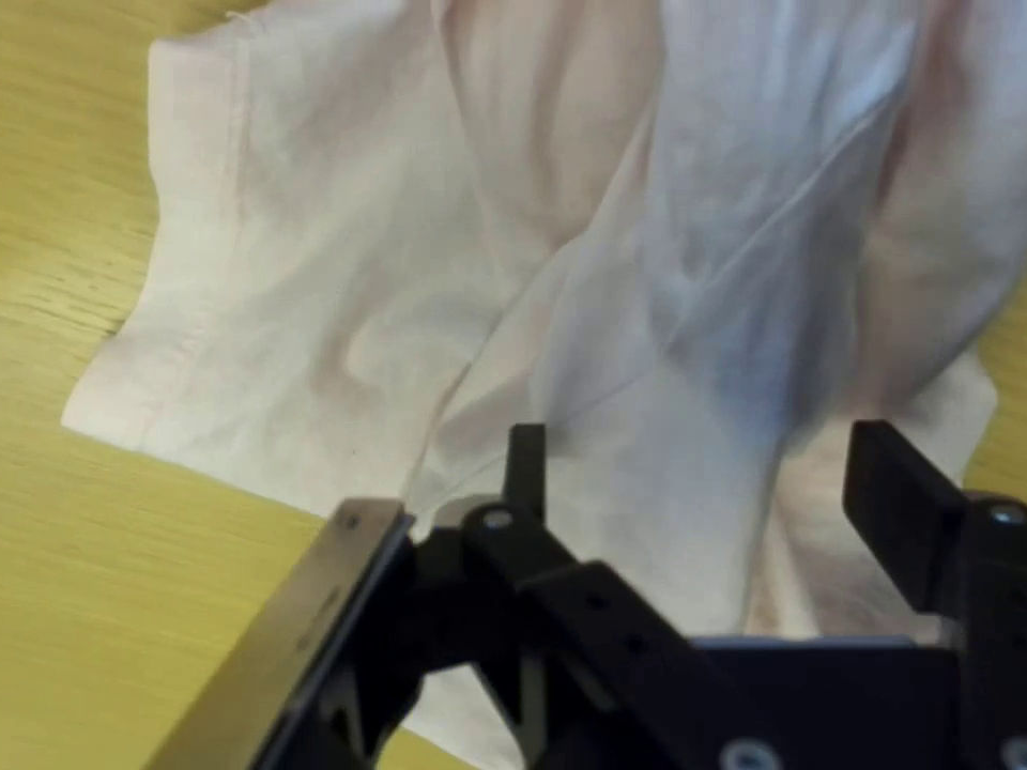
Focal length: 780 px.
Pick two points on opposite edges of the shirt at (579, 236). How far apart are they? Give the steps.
Physical size ≈ 19.1 cm
Endpoints: (149, 133), (978, 333)
Size in the image = sqrt((978 - 149)^2 + (333 - 133)^2) = 853 px
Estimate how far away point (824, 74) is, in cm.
14.4
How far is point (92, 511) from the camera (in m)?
0.235
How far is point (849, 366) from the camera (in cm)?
17.7
